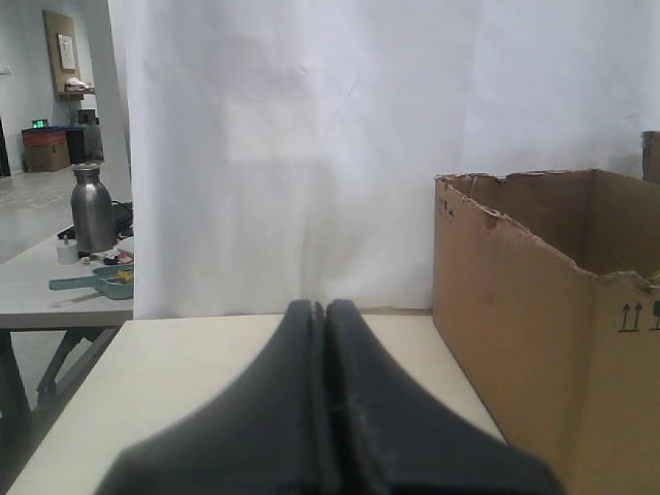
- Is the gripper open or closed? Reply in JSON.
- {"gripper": "closed"}
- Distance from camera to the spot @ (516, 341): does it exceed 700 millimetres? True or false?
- False
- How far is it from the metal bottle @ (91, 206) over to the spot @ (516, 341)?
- 832 millimetres
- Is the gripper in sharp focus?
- No, it's blurry
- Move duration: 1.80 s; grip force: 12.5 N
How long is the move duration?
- The move duration is 1.80 s.
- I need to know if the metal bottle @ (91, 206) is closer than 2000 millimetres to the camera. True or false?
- True
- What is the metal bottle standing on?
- A light grey table
